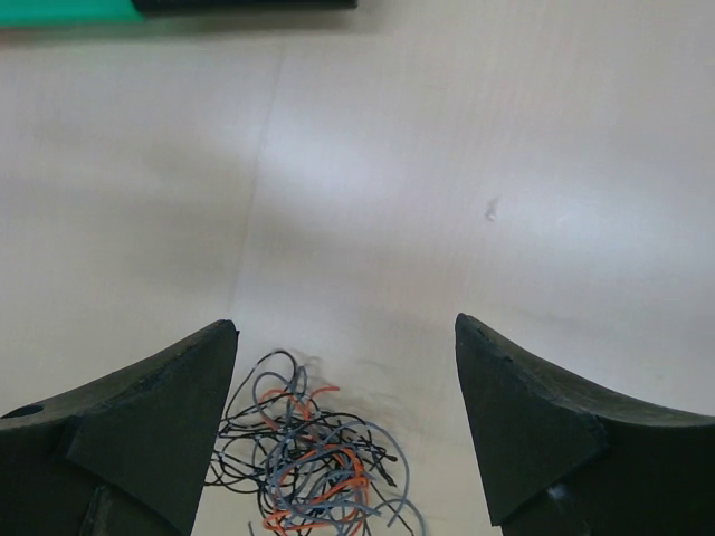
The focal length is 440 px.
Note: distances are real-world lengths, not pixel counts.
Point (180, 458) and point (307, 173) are 186 mm apart.
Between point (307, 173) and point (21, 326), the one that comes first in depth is point (307, 173).
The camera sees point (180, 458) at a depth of 102 mm.
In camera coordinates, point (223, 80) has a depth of 260 mm.
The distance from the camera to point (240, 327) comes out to 275 mm.
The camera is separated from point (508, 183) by 241 mm.
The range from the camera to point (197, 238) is 273 mm.
